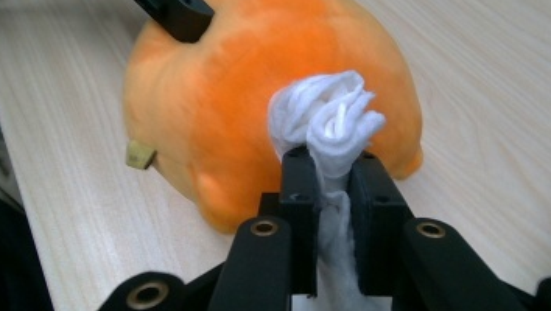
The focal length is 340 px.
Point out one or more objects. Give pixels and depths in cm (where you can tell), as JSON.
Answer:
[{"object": "orange plush toy", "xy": [221, 94], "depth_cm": 12.6}, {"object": "crumpled white wipe", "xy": [330, 123], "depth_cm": 9.1}, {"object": "small tan tag", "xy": [140, 153]}]

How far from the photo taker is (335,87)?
0.100 meters

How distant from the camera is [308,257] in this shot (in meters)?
0.074

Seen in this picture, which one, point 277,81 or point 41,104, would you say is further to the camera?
point 41,104

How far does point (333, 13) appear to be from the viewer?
0.417 ft

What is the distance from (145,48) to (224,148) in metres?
0.075

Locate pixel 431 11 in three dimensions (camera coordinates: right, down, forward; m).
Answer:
(0.131, -0.121, 0.273)

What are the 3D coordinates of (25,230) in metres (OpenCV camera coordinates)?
(-0.189, 0.057, 0.266)

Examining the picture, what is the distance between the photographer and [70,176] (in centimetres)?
19.8

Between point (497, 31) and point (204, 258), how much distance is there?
0.277m

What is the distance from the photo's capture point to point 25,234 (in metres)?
0.264

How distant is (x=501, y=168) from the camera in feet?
0.648

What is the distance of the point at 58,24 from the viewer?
10.43 inches

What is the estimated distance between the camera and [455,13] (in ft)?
0.894

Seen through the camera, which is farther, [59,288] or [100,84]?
[100,84]

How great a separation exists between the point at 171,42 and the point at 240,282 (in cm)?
12.6

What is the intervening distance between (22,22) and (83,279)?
213 mm

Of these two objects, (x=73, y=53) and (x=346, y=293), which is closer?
(x=346, y=293)
